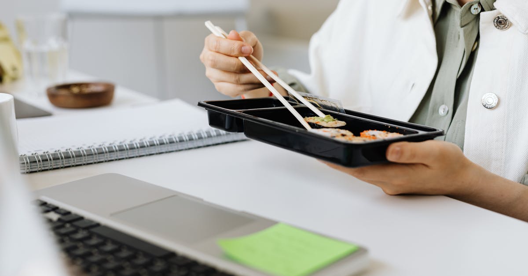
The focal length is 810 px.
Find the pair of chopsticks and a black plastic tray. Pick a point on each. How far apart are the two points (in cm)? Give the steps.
Pair of chopsticks: pixel (266, 83), depth ≈ 92.4 cm
Black plastic tray: pixel (308, 142), depth ≈ 78.3 cm
Difference across the image ≈ 7.7 cm
Depth difference = 92.4 − 78.3 = 14.1 cm
Total distance = √(difference across the image² + depth difference²) = √(7.7² + 14.1²) = 16.1 cm
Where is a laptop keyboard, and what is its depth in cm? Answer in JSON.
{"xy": [114, 248], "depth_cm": 65.3}
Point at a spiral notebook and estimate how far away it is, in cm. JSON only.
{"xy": [113, 136], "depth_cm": 99.3}
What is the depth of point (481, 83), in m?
0.958
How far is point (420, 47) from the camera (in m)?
1.061
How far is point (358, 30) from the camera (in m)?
1.176
